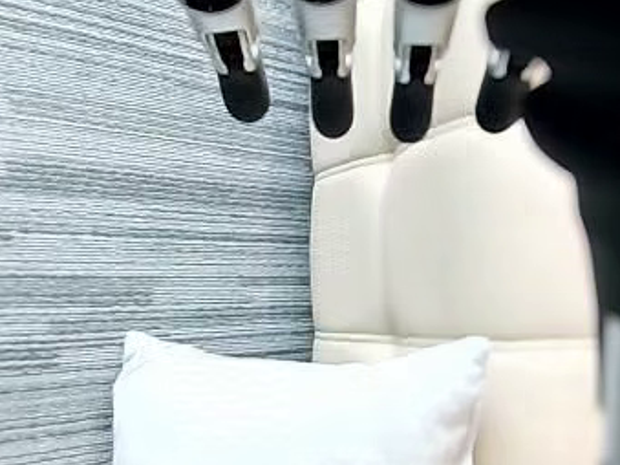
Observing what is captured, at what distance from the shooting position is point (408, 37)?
135 mm

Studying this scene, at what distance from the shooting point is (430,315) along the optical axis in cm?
50.8

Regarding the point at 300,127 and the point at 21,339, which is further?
the point at 300,127

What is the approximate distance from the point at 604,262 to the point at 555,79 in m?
0.021

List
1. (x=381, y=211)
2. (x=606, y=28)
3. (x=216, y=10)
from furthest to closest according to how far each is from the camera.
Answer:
1. (x=381, y=211)
2. (x=216, y=10)
3. (x=606, y=28)

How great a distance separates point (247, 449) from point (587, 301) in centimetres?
29.5

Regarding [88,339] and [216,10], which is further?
[88,339]

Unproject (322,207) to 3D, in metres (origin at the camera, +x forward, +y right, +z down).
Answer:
(0.726, 0.017, -0.031)

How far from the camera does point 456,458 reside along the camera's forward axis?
1.312 feet

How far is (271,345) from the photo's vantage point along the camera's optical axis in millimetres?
721

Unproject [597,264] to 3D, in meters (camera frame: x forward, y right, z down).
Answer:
(0.061, 0.033, 0.004)

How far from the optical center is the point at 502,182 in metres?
0.452

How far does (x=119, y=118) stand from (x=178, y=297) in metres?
0.205

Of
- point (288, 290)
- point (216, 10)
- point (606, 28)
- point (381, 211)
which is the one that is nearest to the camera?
point (606, 28)

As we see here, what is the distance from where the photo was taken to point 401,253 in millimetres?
560

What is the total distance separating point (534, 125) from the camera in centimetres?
6.2

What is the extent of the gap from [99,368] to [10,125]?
255 mm

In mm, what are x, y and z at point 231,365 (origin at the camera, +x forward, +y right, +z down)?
(577, -72, 127)

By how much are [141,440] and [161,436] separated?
33mm

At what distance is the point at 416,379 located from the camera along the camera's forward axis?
1.366 feet

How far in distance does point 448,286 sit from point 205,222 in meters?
0.325

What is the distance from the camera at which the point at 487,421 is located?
17.13 inches
